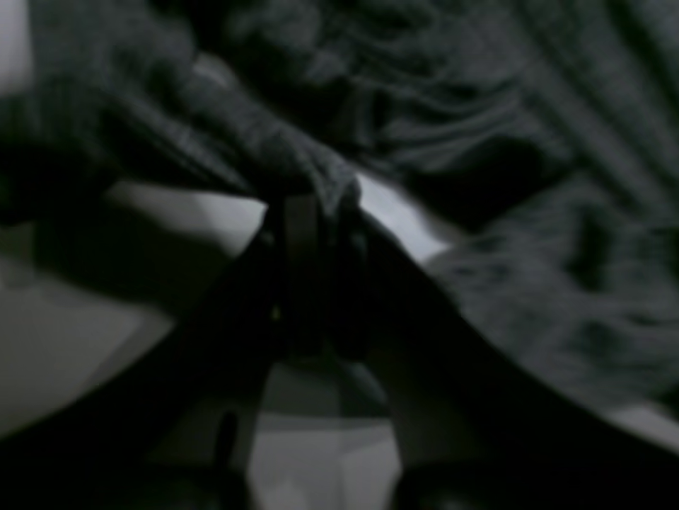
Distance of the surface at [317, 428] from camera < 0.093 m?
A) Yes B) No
B
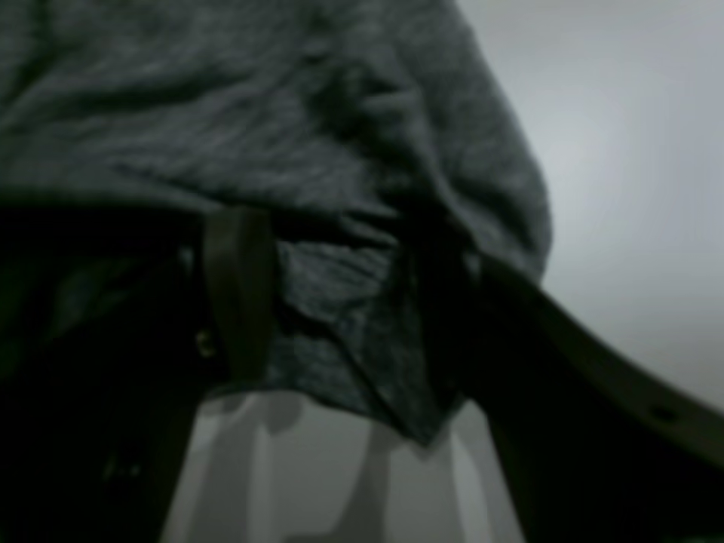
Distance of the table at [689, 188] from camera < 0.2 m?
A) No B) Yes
B
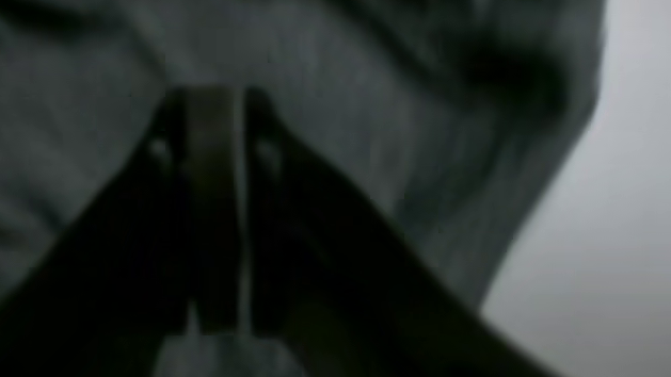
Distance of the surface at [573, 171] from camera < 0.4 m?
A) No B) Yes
B
